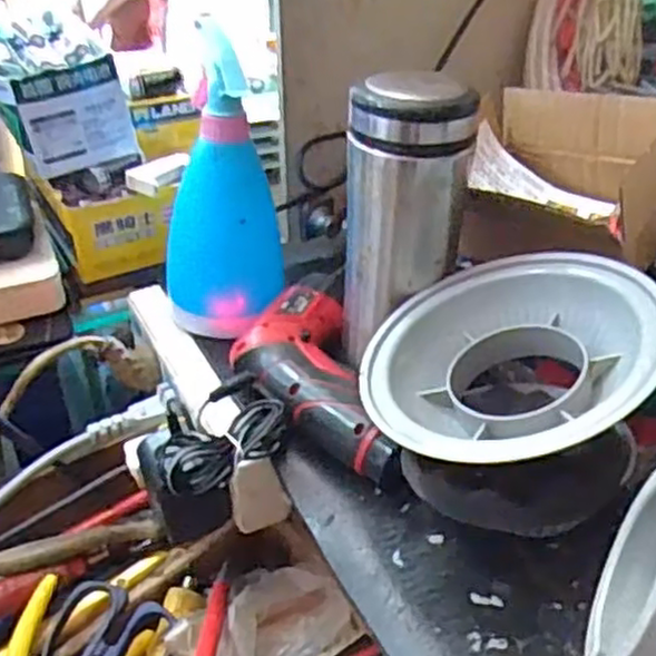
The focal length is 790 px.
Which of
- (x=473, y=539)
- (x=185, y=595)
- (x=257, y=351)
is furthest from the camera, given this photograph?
(x=185, y=595)

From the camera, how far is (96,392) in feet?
2.284

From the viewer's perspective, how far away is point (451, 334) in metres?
0.442

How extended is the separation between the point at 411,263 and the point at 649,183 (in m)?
0.150

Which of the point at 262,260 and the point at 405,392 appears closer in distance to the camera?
the point at 405,392

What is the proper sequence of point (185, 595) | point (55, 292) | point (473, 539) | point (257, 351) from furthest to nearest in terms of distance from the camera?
point (55, 292) > point (185, 595) > point (257, 351) > point (473, 539)

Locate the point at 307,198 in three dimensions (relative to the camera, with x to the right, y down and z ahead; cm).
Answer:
(-1.6, -10.4, 63.3)

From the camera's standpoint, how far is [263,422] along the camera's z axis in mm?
445

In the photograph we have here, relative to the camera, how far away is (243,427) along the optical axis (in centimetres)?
44.4

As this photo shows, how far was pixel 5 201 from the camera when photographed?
24.07 inches

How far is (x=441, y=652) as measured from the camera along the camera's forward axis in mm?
368

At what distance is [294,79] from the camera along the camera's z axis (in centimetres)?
58.0

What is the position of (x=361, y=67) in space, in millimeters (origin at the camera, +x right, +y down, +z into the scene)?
(26, -204, 618)

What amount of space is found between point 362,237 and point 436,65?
0.268m

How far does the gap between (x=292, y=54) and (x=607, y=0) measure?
258mm

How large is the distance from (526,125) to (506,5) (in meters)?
0.212

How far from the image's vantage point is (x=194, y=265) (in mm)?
542

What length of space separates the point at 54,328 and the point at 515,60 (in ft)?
1.543

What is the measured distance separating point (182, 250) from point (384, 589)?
0.272 m

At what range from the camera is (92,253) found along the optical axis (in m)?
0.624

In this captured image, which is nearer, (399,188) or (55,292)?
(399,188)

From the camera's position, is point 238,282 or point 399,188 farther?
point 238,282

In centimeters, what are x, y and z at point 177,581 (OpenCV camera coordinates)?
(-10.4, 17.5, 54.3)
